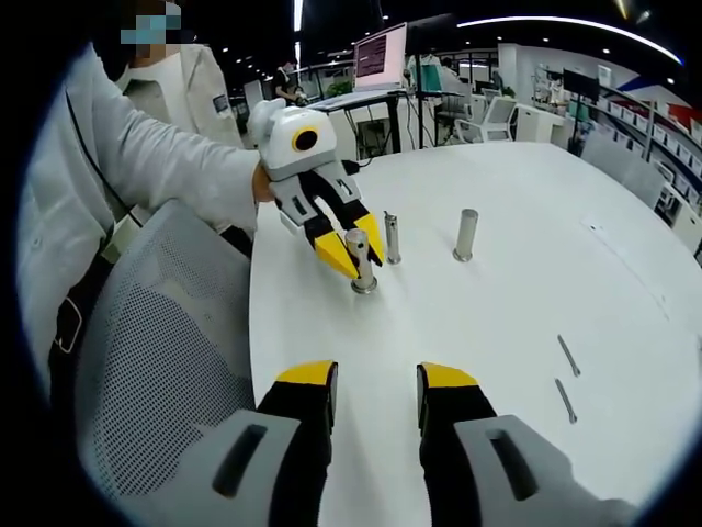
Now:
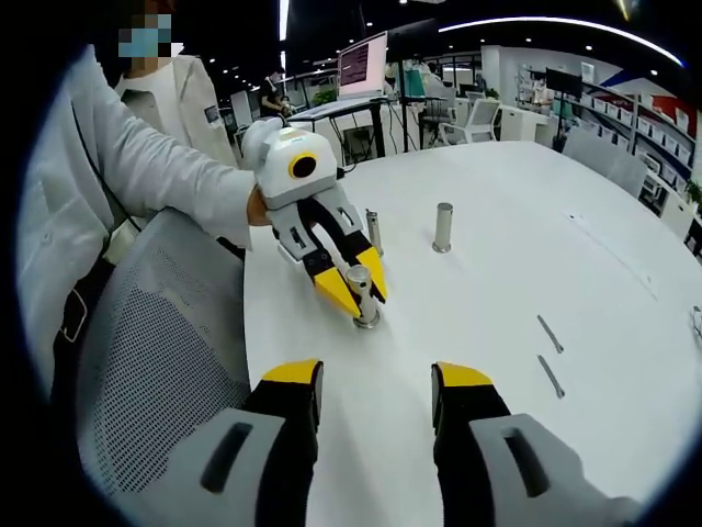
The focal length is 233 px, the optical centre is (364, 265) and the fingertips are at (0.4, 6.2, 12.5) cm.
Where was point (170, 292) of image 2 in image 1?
[174, 286]
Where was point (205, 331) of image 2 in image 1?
[209, 327]
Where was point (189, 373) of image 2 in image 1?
[191, 372]
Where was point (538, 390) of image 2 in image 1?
[551, 414]
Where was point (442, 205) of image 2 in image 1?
[466, 212]
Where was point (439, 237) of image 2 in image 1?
[461, 245]
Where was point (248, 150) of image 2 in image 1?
[254, 127]
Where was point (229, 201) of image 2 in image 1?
[234, 179]
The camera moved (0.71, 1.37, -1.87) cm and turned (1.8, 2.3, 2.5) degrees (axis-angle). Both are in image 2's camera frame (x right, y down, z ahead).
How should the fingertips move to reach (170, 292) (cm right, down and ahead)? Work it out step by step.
Match in image 1: (174, 286)
Lens distortion: too large to triangulate
Depth by eye ≈ 20.5 cm
Right of the camera ≈ -23.3 cm
Down from the camera ≈ 3.2 cm
From the fingertips = (right, down, depth) − fingertips = (-23.3, 3.2, 20.5) − (0.4, 6.2, 12.5) = (-23.7, -3.0, 8.0) cm
Is that point where the fingertips would close? no
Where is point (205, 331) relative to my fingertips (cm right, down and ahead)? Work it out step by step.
Match in image 1: (209, 327)
Lens distortion: too large to triangulate
Depth by eye ≈ 22.5 cm
Right of the camera ≈ -19.2 cm
Down from the camera ≈ 7.9 cm
From the fingertips = (right, down, depth) − fingertips = (-19.2, 7.9, 22.5) − (0.4, 6.2, 12.5) = (-19.6, 1.7, 10.0) cm
Is that point where the fingertips would close? no
